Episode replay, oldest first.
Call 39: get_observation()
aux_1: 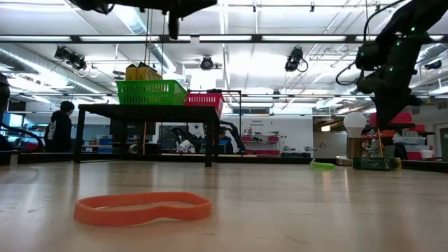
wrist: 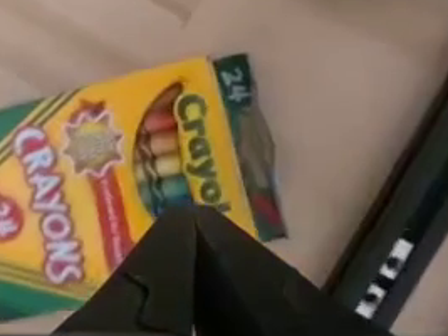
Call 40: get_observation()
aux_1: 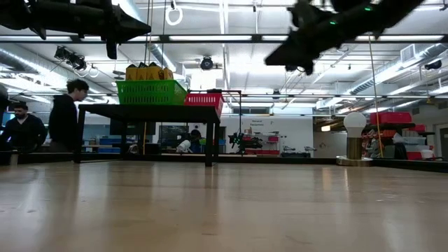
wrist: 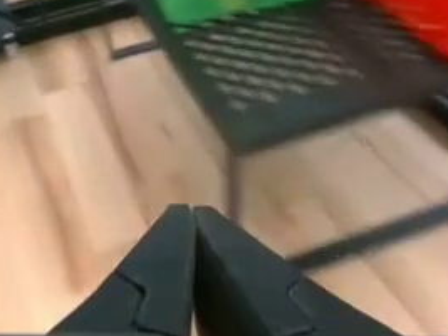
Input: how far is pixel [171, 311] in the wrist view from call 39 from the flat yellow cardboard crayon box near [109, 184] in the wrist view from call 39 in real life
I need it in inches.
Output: It comes to 4.8 in.
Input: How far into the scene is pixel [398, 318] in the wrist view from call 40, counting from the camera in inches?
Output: Close to 13.4 in.
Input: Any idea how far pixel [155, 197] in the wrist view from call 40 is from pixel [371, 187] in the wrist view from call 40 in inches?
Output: Close to 6.2 in.
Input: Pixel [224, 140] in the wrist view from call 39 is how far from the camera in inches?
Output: It's about 7.2 in away.
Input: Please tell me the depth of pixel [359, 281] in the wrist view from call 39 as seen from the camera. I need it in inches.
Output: Roughly 7.9 in from the viewpoint.
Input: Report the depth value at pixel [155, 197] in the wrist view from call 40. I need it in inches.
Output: 16.1 in, roughly.
